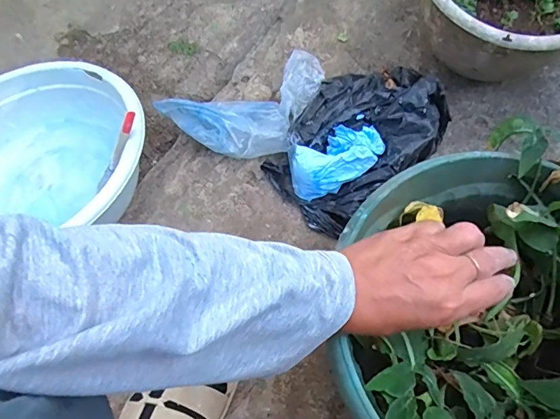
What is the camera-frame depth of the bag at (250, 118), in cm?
64.1
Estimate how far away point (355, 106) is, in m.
0.570
